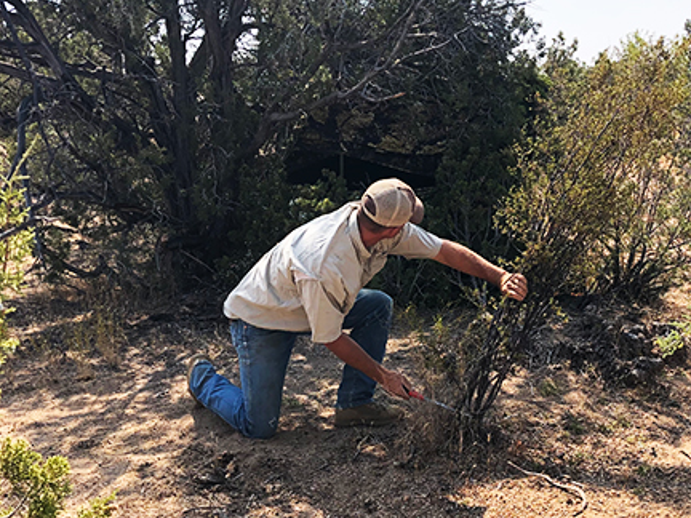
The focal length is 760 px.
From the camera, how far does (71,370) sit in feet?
17.5

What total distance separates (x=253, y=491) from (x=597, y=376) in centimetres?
216

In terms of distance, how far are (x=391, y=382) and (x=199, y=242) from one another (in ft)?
12.2

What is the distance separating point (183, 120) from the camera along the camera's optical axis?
6.28 metres

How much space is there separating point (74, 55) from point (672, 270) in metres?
5.22

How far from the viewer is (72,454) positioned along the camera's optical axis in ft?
13.1

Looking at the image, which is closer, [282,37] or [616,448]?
[616,448]

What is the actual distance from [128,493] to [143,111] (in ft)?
12.7

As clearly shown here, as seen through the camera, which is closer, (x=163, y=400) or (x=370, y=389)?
(x=370, y=389)

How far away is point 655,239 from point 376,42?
2.76 meters

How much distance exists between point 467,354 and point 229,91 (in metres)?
3.54

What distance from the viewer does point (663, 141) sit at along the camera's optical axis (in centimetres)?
534

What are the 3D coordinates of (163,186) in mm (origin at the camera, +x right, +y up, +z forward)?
(-1459, 585, 6243)

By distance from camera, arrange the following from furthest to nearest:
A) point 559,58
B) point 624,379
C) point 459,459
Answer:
point 559,58
point 624,379
point 459,459

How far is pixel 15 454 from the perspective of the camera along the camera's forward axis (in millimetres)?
1985

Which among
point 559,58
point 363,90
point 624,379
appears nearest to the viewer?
point 624,379

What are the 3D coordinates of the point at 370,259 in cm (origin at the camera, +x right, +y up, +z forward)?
(12, 0, 346)

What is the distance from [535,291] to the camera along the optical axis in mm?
3478

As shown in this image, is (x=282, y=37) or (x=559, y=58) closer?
(x=282, y=37)

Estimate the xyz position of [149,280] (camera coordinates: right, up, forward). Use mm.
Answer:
(-1679, -189, 6640)

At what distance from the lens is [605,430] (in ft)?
12.2

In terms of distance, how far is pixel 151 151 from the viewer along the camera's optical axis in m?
6.00

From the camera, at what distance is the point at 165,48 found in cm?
631
